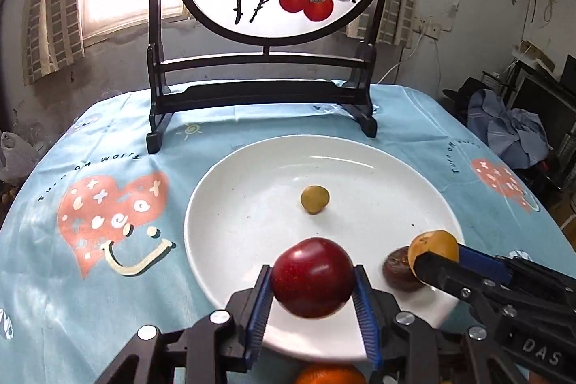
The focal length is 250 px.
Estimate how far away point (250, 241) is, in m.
0.213
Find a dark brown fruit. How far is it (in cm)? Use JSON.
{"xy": [399, 273], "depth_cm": 18.6}
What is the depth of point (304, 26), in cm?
29.6
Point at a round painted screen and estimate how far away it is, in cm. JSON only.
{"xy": [267, 84], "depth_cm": 36.0}
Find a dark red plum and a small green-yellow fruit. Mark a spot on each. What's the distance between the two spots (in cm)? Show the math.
Dark red plum: at (312, 276), depth ≈ 9.8 cm
Small green-yellow fruit: at (314, 199), depth ≈ 23.7 cm
Gap across the image ≈ 3.6 cm
Depth gap = 23.7 - 9.8 = 13.9 cm
Total distance = √(gap across the image² + depth gap²) = √(3.6² + 13.9²) = 14.4 cm
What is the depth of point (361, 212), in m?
0.261
